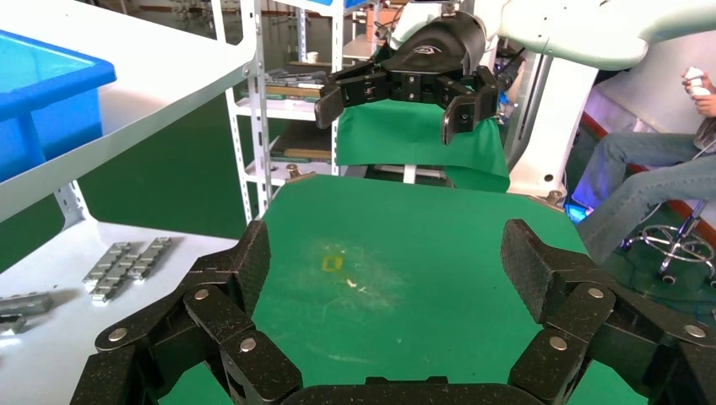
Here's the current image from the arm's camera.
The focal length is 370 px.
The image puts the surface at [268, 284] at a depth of 0.528 metres.
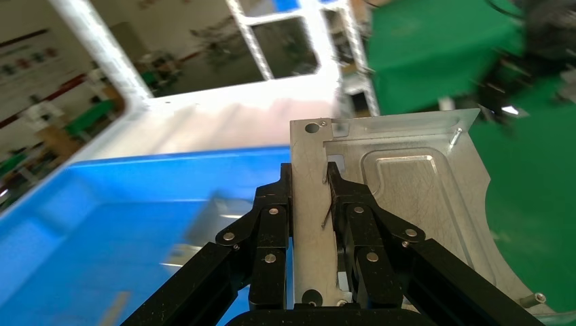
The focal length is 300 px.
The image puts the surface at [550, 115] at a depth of 0.610 metres.
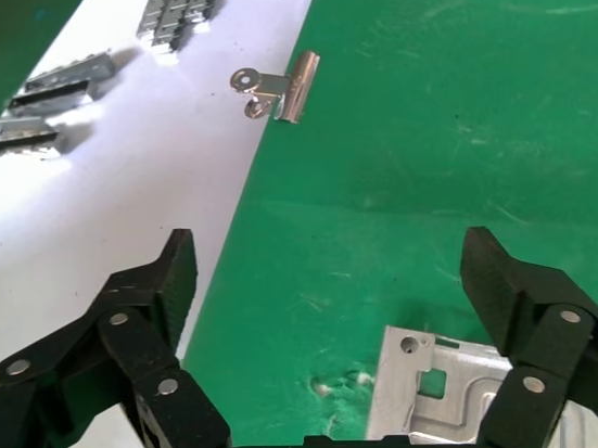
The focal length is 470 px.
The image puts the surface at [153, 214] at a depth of 0.444 metres.
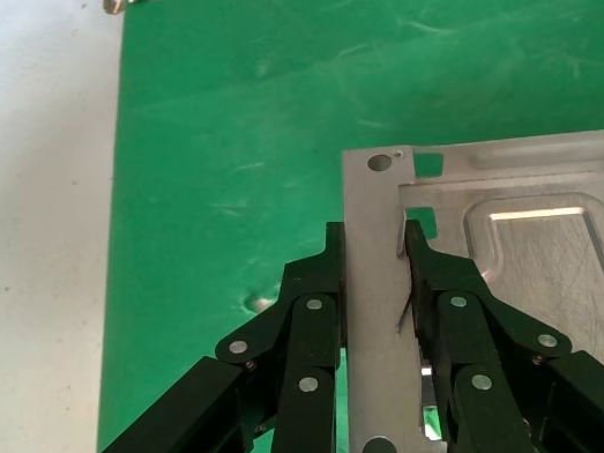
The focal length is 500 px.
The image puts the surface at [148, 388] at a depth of 0.209 metres.
